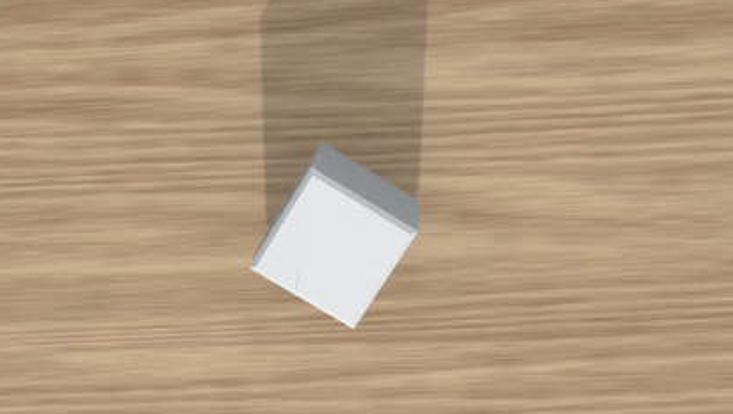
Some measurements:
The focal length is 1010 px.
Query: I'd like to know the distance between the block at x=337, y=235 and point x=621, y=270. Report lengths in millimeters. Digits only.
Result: 77
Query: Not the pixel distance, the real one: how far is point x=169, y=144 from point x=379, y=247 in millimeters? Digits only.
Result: 63
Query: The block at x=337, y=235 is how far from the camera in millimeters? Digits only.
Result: 226
